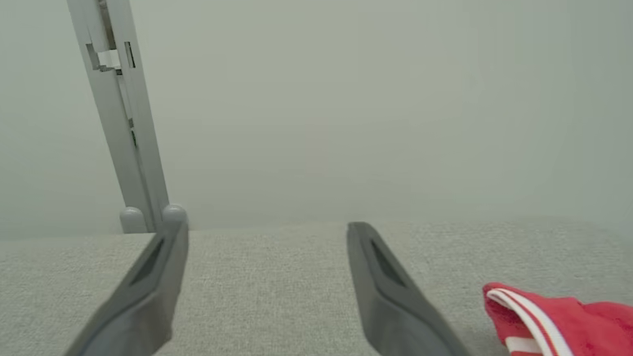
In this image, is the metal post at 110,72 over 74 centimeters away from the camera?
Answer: No
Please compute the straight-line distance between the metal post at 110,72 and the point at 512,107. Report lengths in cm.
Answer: Straight line: 59.9 centimeters.
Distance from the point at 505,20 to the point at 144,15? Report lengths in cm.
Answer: Straight line: 49.8 centimeters.
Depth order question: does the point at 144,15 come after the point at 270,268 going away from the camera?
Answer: Yes
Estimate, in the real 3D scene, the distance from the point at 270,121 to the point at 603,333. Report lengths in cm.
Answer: My estimate is 48.4 centimeters.
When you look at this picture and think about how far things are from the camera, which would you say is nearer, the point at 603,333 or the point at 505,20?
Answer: The point at 603,333, I think.
